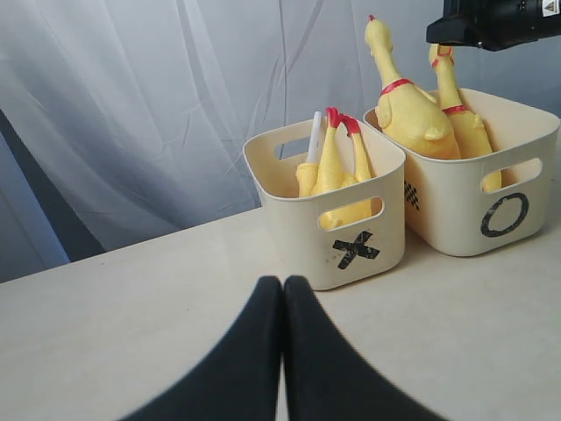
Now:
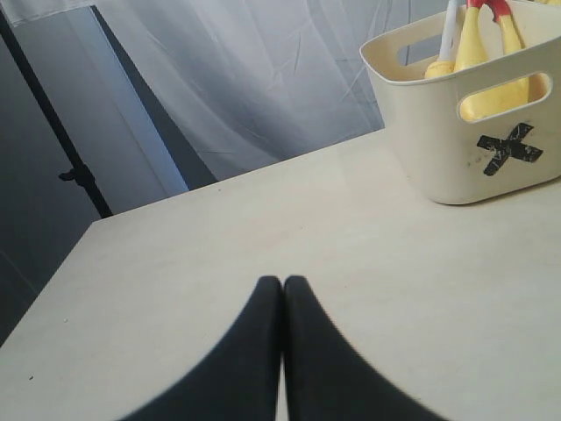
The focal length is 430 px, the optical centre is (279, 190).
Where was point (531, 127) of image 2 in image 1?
[371, 234]
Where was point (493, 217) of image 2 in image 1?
[345, 302]
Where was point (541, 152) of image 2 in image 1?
[378, 251]
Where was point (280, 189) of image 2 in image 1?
[167, 266]
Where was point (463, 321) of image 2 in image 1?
hidden
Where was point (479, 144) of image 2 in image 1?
[334, 246]
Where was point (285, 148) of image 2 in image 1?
[171, 212]
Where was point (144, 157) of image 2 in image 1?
[13, 215]
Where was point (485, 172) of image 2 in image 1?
[339, 266]
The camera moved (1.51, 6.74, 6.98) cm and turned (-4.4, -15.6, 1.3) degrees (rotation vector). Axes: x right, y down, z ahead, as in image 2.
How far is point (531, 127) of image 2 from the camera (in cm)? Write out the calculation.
Same point in image 1: (371, 234)
Lens distortion: small
With the camera's turn undone = (371, 234) rotated by (4.4, 15.6, -1.3) degrees = (504, 200)
Shift in y = 200 − 127 = 73 px
Pixels from centre = 200 − 190 = 10 px
Depth = (focal length × move down − pixels from centre × move ahead) / shift = (430 × 6.74 − 10 × 6.98) / 73 = (2898.2 − 69.8) / 73 = 2828.4 / 73 = 38.7 cm
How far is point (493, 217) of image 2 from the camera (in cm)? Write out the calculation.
Same point in image 1: (345, 302)
Lens distortion: small
With the camera's turn undone = (345, 302) rotated by (4.4, 15.6, -1.3) degrees = (473, 272)
Shift in y = 272 − 217 = 55 px
Pixels from centre = 272 − 190 = 82 px
Depth = (focal length × move down − pixels from centre × move ahead) / shift = (430 × 6.74 − 82 × 6.98) / 55 = (2898.2 − 572.36) / 55 = 2325.84 / 55 = 42.3 cm
